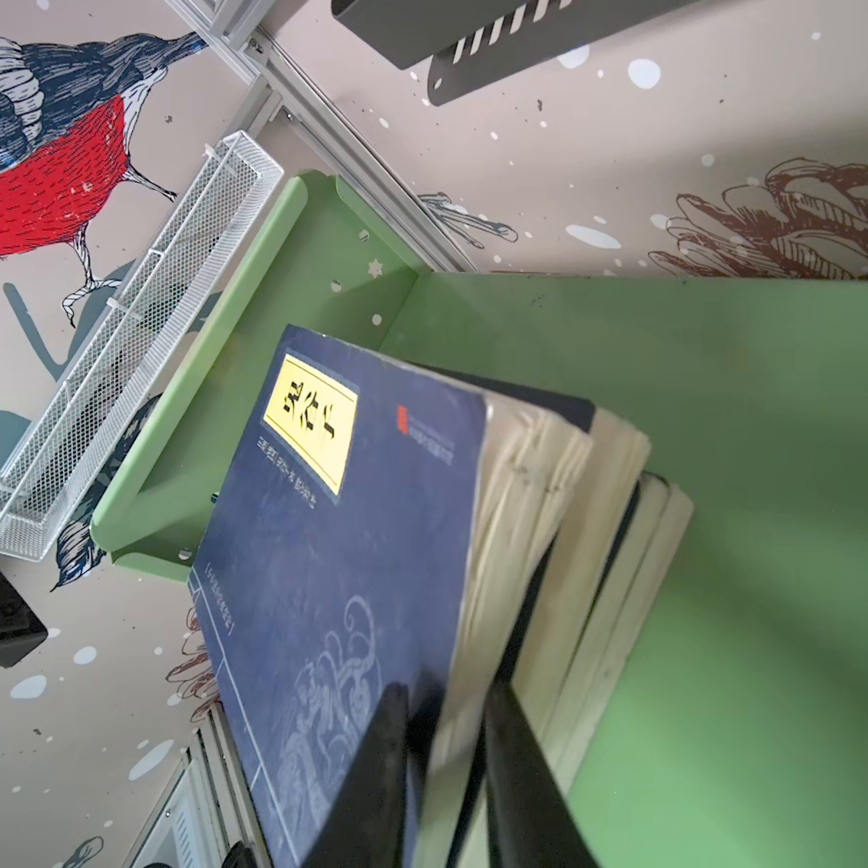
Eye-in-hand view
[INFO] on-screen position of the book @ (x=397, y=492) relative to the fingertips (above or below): Above.
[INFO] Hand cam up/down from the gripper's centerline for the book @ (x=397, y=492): Up.
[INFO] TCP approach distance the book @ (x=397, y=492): 33 millimetres.
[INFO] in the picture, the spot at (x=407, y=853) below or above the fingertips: Below.
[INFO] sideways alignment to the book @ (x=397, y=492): Left by 10 millimetres.
